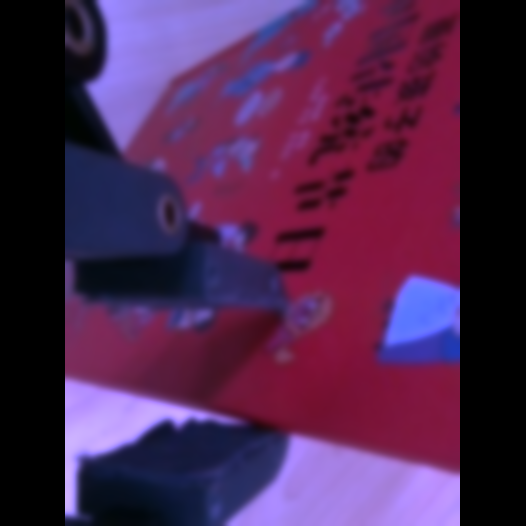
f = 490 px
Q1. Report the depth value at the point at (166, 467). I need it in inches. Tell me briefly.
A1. About 2.9 in.

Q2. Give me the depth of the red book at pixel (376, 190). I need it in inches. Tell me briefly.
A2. 4.2 in, roughly.

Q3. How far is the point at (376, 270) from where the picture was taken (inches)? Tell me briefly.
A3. 3.6 in from the camera.

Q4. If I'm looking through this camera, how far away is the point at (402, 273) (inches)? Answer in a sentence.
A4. It's 3.5 in away.

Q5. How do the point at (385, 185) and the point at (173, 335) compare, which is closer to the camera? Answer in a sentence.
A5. The point at (385, 185) is in front.

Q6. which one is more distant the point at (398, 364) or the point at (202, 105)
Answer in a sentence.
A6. It's the point at (202, 105).

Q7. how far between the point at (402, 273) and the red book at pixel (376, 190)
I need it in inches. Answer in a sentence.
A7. It comes to 1.0 in.

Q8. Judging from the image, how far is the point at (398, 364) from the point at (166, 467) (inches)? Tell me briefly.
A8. roughly 1.6 in

